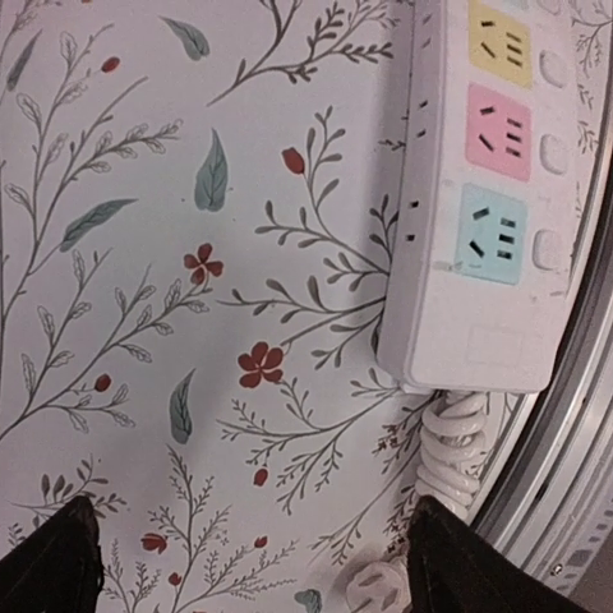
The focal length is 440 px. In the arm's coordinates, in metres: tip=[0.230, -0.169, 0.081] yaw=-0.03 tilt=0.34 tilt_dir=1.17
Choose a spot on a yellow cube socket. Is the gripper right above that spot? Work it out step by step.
Yellow cube socket: pixel (499, 37)
Going straight down, the gripper lands at: (229, 407)
Offset right in the picture ≈ 0.109 m
Offset up in the picture ≈ 0.155 m
Picture right, in the arm's axes = (cos(yaw), sin(yaw)) = (cos(-0.03), sin(-0.03)) = (1.000, -0.030)
Picture up, in the arm's axes = (-sin(yaw), cos(yaw)) = (0.030, 1.000)
Move = offset right × picture right + offset up × picture up = 0.109 × (1.000, -0.030) + 0.155 × (0.030, 1.000) = (0.114, 0.152) m
Target = tip + move = (0.230, -0.169) + (0.114, 0.152) = (0.344, -0.017) m
Length of the move = √(0.114² + 0.152²) = 0.190 m
Lined up (within 0.02 m)? 0.190 ≥ 0.02, so no
